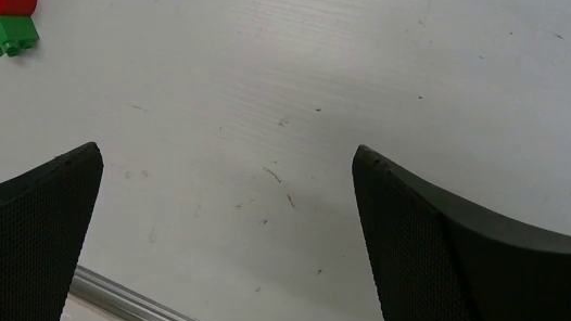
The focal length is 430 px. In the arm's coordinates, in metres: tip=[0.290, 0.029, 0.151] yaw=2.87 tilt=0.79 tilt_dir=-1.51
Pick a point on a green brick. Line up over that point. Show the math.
Green brick: pixel (5, 35)
Spot straight below the gripper: (300, 102)
Error right in the image ≈ -0.213 m
Error up in the image ≈ 0.043 m
Image right, in the arm's axes = (cos(yaw), sin(yaw)) = (cos(2.87), sin(2.87)) = (-0.963, 0.268)
Image up, in the arm's axes = (-sin(yaw), cos(yaw)) = (-0.268, -0.963)
Move = error right · image right + error up · image up = -0.213 · (-0.963, 0.268) + 0.043 · (-0.268, -0.963) = (0.194, -0.098) m
Goal = tip + move = (0.290, 0.029) + (0.194, -0.098) = (0.484, -0.069) m
Distance to move = √(0.194² + (-0.098)²) = 0.217 m
Lined up before moving (within 0.02 m)? 0.217 ≥ 0.02, so no
